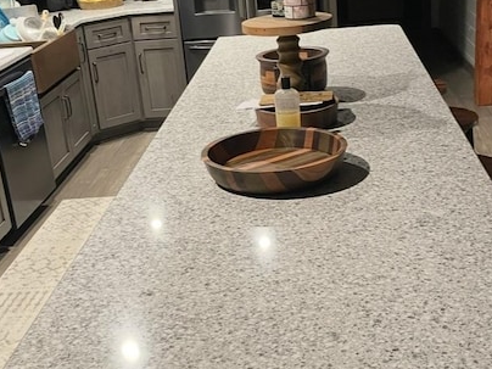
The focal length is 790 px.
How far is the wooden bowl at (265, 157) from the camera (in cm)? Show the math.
Opposite edges: (201, 159), (343, 159)
Actual size ≈ 36.8 cm
Size in pixels = 343 - 201 = 142 px
Distance = focal length · actual size / size in pixels = 790 · 36.8 / 142 = 204.7 cm
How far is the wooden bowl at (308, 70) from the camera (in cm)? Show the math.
Opposite edges: (259, 72), (327, 68)
Actual size ≈ 22.2 cm
Size in pixels = √((327 - 259)² + (72 - 68)²) = 68 px
Distance = focal length · actual size / size in pixels = 790 · 22.2 / 68 = 257.9 cm
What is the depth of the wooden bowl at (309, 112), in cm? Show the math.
Opposite edges: (255, 119), (338, 109)
Actual size ≈ 24.2 cm
Size in pixels = √((338 - 255)² + (119 - 109)²) = 84 px
Distance = focal length · actual size / size in pixels = 790 · 24.2 / 84 = 227.6 cm
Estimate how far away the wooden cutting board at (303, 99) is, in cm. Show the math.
Opposite edges: (259, 99), (336, 97)
Actual size ≈ 23.6 cm
Size in pixels = √((336 - 259)² + (99 - 97)²) = 77 px
Distance = focal length · actual size / size in pixels = 790 · 23.6 / 77 = 242.1 cm
